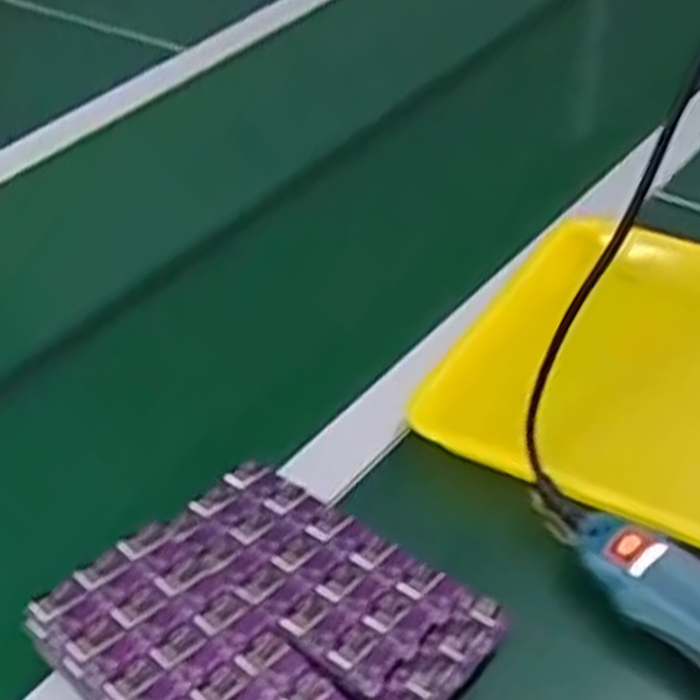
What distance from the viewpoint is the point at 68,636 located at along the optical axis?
48.0 cm

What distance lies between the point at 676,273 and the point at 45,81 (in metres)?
0.752

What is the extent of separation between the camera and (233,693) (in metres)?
0.460

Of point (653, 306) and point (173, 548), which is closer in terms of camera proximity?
point (173, 548)

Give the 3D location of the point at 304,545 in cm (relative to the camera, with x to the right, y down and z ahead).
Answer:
(-2.3, 9.8, 52.8)

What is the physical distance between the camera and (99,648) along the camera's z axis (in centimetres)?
47.1

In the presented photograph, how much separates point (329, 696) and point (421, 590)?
0.070 meters

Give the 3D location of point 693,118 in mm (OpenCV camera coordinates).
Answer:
(352, -235, 1153)

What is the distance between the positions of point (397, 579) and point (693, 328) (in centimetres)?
32.6

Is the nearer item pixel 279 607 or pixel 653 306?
pixel 279 607

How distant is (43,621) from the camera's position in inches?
18.96

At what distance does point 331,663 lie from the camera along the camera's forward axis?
47.4 cm

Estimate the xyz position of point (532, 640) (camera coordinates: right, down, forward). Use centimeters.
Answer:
(9.3, 14.8, 53.9)

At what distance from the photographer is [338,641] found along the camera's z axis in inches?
18.90

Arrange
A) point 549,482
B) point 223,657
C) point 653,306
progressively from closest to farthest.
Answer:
point 223,657 → point 549,482 → point 653,306

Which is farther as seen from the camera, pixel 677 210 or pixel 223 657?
pixel 677 210

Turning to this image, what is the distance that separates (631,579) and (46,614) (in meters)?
0.278

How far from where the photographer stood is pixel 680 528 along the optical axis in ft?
1.820

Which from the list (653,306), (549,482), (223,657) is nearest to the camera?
(223,657)

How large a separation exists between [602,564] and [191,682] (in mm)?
206

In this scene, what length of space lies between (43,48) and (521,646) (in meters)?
0.853

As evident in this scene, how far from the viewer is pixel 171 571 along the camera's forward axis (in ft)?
1.650

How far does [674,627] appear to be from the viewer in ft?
1.640
